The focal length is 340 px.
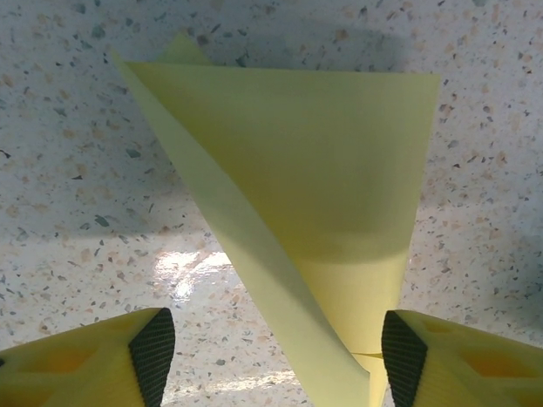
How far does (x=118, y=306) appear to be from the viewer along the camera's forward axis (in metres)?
0.127

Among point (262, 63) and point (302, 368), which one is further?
point (302, 368)

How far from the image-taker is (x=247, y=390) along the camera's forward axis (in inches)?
5.78

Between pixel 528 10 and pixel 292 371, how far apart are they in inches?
6.09

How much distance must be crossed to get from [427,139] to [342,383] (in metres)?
0.097

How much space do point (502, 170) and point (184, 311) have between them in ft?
0.420

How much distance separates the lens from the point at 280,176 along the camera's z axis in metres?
0.109

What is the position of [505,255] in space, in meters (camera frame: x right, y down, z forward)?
(0.093, 0.021, 0.133)

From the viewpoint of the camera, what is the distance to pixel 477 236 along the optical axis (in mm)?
129

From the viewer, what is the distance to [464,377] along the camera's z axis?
58mm

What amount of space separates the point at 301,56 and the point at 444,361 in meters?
0.086

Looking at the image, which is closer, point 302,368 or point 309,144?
point 309,144

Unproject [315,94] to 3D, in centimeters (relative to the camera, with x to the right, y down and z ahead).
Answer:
(1.3, -3.3, 10.2)

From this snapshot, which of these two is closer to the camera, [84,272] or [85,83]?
[85,83]

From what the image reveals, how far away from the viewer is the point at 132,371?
7.0 cm

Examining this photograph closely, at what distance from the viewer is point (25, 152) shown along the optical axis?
105mm

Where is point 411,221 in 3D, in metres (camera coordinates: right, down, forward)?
(0.049, 0.006, 0.118)

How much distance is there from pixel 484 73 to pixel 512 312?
0.334 ft

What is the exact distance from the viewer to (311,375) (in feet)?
0.439

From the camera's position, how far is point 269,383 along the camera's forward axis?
146 mm

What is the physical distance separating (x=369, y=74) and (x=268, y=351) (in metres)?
0.112
